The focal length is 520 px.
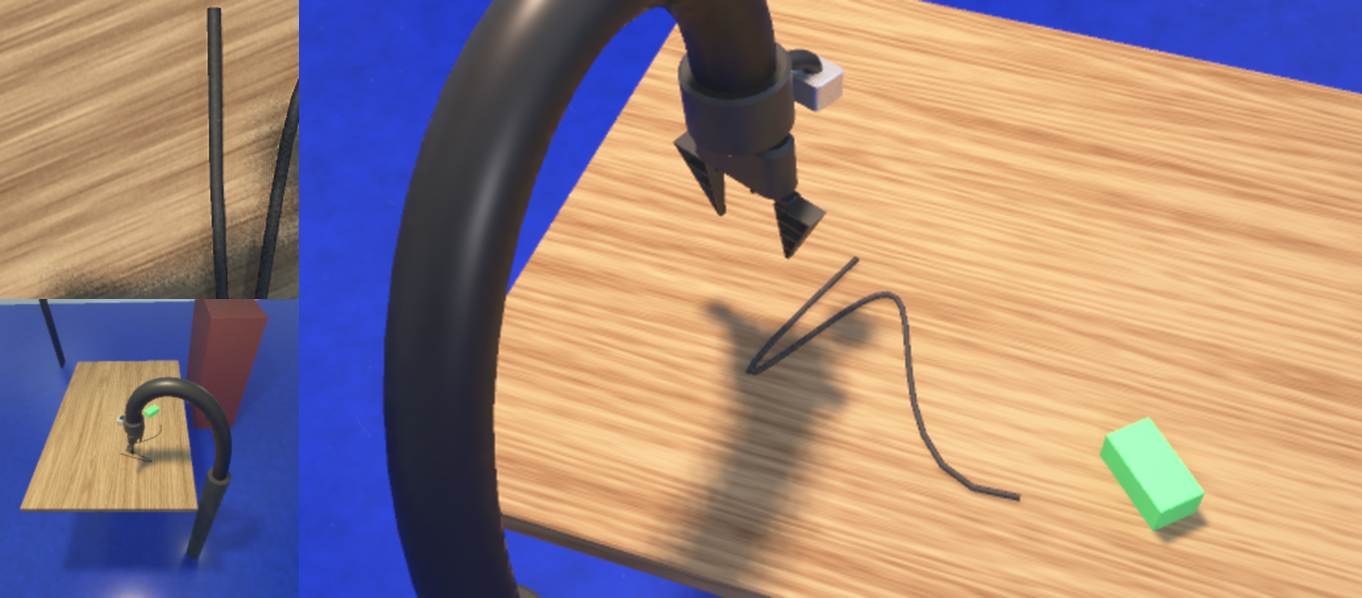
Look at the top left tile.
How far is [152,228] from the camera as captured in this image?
0.669 feet

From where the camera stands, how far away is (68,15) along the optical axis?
20.1cm

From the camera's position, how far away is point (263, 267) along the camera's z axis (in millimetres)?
197

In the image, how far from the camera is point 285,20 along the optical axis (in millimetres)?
196

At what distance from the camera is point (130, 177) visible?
0.203 meters

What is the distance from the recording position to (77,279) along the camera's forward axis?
20.7 centimetres

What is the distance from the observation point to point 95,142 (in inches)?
8.00
